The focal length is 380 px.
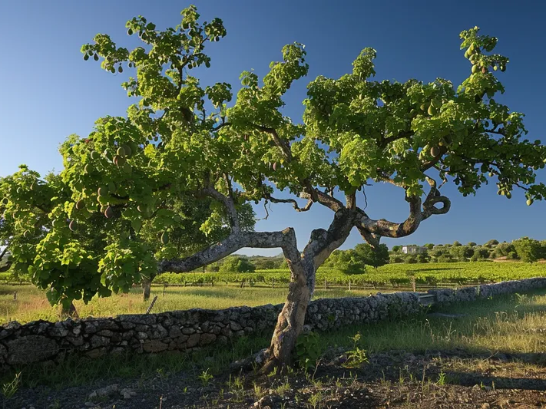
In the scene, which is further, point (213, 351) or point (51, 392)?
point (213, 351)

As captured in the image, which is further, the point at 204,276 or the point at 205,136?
the point at 204,276

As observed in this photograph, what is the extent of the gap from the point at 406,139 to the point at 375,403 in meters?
5.42

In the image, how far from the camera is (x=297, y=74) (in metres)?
9.07

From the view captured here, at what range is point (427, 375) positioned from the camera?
24.5 ft

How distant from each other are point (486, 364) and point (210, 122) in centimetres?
871

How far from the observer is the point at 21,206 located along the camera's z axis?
21.7 ft

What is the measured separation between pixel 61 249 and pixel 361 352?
261 inches

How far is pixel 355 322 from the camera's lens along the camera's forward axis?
48.7 feet

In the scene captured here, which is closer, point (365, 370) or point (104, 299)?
point (365, 370)

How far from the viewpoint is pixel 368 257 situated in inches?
2241

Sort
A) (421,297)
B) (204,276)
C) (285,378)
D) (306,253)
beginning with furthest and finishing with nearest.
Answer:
(204,276)
(421,297)
(306,253)
(285,378)

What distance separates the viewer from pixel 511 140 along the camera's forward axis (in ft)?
29.6

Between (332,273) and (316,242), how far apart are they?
143ft

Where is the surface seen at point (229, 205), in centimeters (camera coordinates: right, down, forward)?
(-102, 2, 897)

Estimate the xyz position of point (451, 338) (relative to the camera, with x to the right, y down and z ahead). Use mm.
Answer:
(5169, 3881, 10691)

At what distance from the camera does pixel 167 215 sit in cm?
613

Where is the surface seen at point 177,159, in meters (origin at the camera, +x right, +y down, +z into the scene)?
(-1.79, -0.83, 7.10)

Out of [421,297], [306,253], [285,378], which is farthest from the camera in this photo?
[421,297]

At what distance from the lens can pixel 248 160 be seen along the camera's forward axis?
966cm

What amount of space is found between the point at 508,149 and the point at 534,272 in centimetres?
5037

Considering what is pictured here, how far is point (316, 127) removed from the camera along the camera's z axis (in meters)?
9.42

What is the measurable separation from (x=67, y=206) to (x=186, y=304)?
14.6 m
